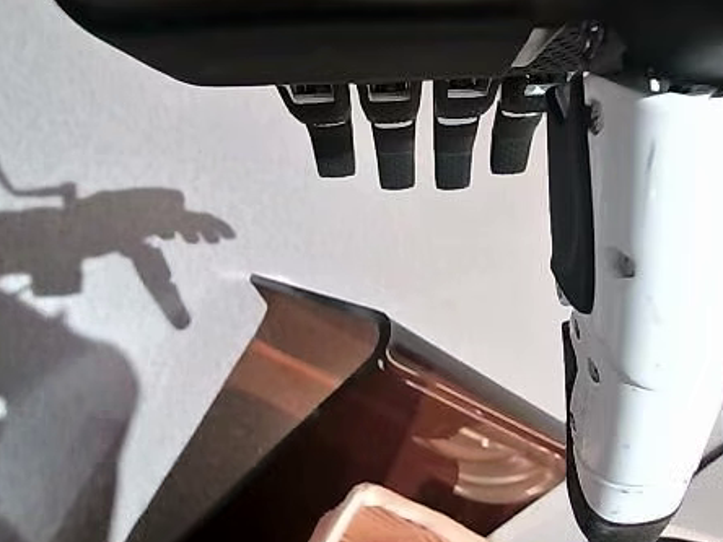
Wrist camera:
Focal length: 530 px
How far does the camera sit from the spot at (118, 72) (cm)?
About 49.9 centimetres.

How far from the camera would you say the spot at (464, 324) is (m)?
About 0.662 metres.

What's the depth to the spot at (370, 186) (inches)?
About 24.2 inches.

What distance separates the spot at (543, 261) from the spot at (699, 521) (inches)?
About 19.5 inches.

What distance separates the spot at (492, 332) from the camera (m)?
About 0.683 metres.

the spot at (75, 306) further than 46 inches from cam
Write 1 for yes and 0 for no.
0

